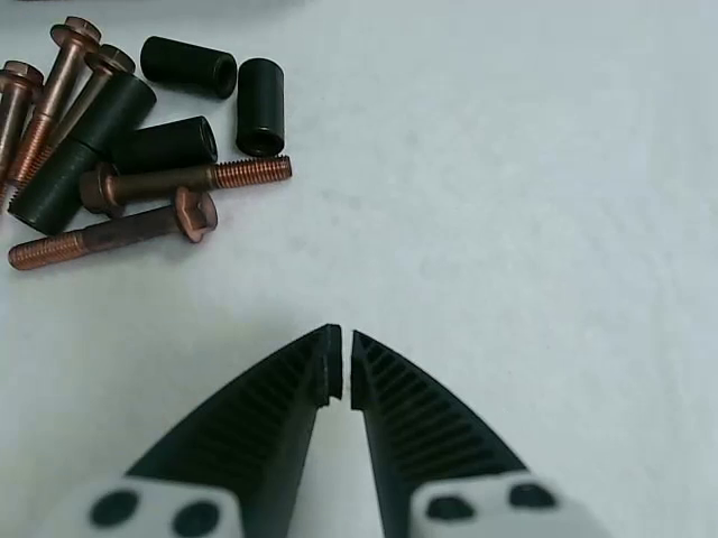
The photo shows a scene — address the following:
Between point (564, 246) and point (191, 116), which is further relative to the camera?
point (191, 116)

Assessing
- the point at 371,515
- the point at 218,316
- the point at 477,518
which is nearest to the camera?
the point at 477,518

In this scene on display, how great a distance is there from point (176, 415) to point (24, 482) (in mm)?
51

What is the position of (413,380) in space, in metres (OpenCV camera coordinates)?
(0.010, 0.025, 0.114)

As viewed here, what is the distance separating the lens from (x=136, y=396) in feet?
0.550

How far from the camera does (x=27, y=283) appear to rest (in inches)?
7.29

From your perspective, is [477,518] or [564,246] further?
[564,246]

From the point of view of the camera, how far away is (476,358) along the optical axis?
0.166m

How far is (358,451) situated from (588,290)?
3.68 inches

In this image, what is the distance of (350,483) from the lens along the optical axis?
154 mm

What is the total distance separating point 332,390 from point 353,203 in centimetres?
8.2

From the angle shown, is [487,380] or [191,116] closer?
[487,380]

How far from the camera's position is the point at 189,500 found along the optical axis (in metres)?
0.074

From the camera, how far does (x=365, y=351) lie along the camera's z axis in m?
0.128

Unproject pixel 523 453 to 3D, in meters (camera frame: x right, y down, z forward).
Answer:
(0.047, 0.056, 0.154)

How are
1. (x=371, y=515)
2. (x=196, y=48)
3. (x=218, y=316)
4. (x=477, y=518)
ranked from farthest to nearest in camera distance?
1. (x=196, y=48)
2. (x=218, y=316)
3. (x=371, y=515)
4. (x=477, y=518)

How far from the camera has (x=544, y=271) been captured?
176 millimetres

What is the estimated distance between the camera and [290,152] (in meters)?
0.200

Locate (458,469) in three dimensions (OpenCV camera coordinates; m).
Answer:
(0.015, 0.033, 0.085)

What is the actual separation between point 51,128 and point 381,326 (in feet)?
0.508

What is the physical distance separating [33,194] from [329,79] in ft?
0.395

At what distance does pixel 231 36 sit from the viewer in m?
0.224

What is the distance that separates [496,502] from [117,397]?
0.138 m
